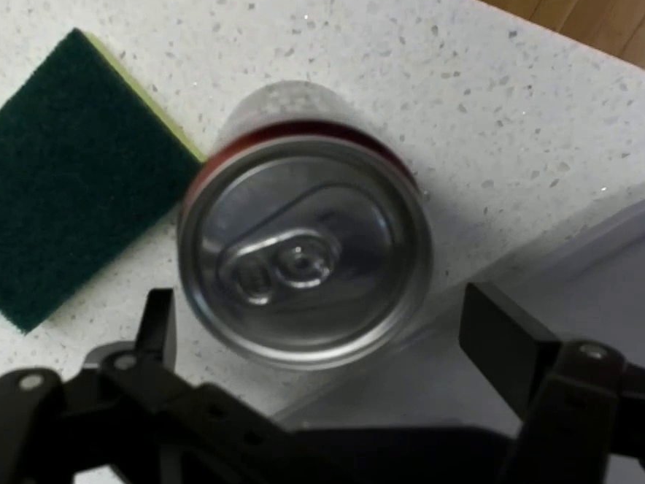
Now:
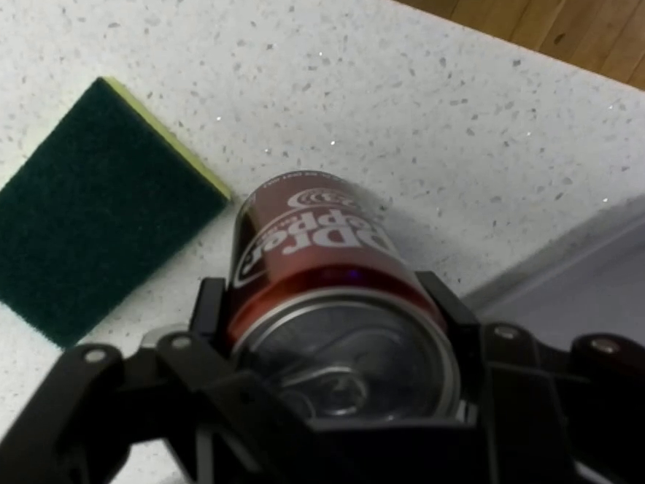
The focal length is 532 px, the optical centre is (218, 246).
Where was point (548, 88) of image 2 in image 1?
[545, 63]
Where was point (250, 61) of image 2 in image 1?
[230, 21]
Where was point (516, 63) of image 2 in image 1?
[512, 34]
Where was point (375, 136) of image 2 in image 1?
[361, 109]
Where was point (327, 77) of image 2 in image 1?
[312, 42]
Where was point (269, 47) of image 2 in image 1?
[251, 6]
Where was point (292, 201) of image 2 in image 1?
hidden
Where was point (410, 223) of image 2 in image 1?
hidden
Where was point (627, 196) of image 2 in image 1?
[626, 184]
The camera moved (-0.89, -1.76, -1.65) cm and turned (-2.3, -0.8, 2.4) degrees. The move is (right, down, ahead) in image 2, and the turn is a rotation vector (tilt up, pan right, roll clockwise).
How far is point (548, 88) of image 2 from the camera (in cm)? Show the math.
Match in image 1: (545, 63)
Lens distortion: small
Without the rotation = (545, 63) rotated by (2.3, 0.8, -2.4) degrees = (552, 23)
Parallax in y = 23 - 88 = -65 px
Pixels from centre = 23 - 246 = -223 px
Depth = (focal length × move down - pixels from centre × move ahead) / parallax = (532 × (-1.76) - (-223) × (-1.65)) / (-65) = (-936.32 - 367.95) / (-65) = -1304.27 / (-65) = 20.1 cm
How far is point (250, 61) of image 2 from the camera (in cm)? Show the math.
Match in image 1: (230, 21)
Lens distortion: small
Without the rotation = (230, 21) rotated by (2.3, 0.8, -2.4) degrees = (228, -5)
Parallax in y = -5 - 61 = -66 px
Pixels from centre = -5 - 246 = -251 px
Depth = (focal length × move down - pixels from centre × move ahead) / parallax = (532 × (-1.76) - (-251) × (-1.65)) / (-66) = (-936.32 - 414.15) / (-66) = -1350.47 / (-66) = 20.5 cm
